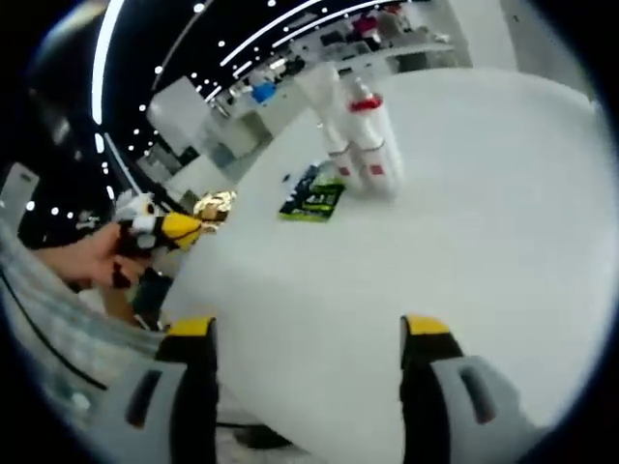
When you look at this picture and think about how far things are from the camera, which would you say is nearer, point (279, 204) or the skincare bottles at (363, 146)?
skincare bottles at (363, 146)
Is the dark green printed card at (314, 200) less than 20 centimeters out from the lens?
No.
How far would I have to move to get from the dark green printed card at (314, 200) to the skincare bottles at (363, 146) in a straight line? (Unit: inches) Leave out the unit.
5.5
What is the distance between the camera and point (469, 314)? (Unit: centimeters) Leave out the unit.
12.5
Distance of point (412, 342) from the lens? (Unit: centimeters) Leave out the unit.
7.5
